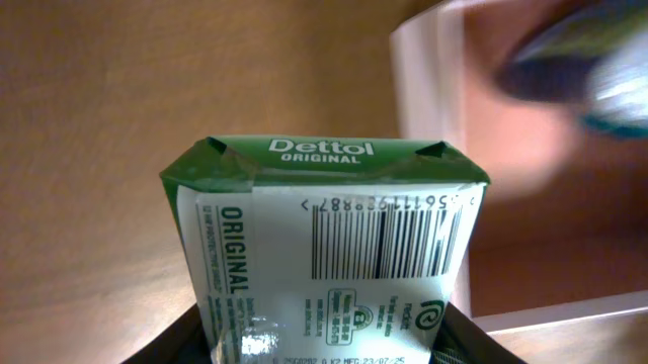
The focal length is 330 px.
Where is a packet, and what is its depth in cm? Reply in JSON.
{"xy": [325, 221], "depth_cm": 5.3}
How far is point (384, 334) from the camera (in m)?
0.066
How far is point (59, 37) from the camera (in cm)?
22.7
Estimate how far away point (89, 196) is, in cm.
26.3
